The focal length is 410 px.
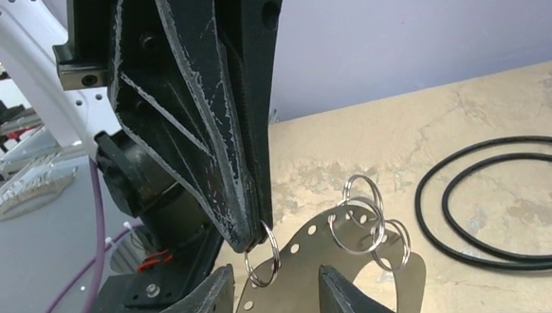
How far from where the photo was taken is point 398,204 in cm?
41.0

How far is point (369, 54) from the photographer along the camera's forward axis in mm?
604

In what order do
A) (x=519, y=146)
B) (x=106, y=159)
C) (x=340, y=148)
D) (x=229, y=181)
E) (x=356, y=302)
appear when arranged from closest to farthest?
(x=356, y=302) → (x=229, y=181) → (x=106, y=159) → (x=519, y=146) → (x=340, y=148)

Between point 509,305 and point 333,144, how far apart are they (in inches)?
12.15

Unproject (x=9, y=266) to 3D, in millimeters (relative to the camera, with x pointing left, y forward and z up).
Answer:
(367, 561, -151)

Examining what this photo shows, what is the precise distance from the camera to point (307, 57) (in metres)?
0.62

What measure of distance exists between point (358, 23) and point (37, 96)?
0.79 m

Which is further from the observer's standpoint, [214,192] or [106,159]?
[106,159]

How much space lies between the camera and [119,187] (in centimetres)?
38.4

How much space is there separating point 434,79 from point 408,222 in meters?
0.30

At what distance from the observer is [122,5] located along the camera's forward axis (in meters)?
0.14

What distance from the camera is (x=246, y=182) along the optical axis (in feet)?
0.46

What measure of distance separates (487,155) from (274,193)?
0.24 meters

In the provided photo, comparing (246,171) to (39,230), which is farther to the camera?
(39,230)

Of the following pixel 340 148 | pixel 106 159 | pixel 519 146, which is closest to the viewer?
pixel 106 159

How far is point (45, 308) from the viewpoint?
1.490ft

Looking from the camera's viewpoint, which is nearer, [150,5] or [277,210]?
[150,5]

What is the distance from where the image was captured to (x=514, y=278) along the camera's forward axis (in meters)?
0.30

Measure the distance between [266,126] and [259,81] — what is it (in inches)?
0.61

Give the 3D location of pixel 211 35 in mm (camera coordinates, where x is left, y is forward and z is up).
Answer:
(20, 129, 37)

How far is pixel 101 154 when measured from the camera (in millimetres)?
385

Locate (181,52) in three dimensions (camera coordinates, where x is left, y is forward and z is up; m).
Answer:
(0.028, 0.126, 0.031)

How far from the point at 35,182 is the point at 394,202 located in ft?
2.16
